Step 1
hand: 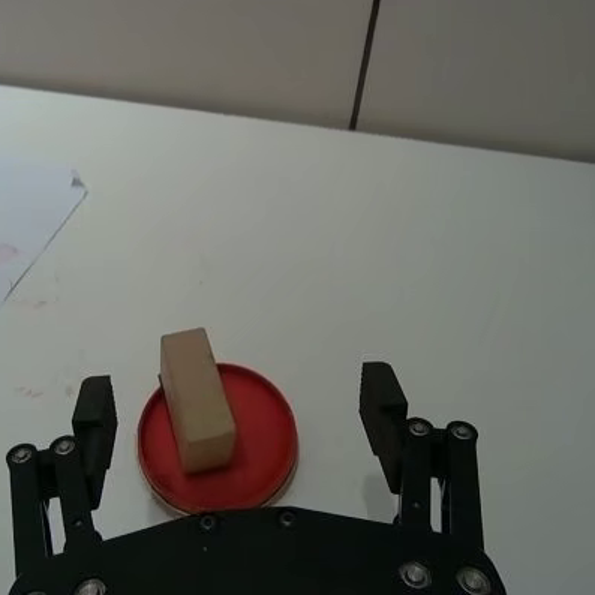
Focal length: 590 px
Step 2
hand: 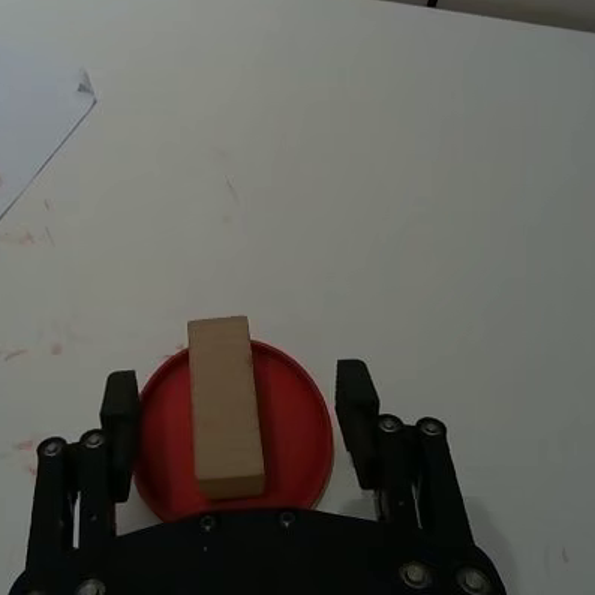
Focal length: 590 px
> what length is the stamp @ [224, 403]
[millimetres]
My estimate is 53 millimetres.
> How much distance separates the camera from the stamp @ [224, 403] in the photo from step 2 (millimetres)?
I'd say 172 millimetres.
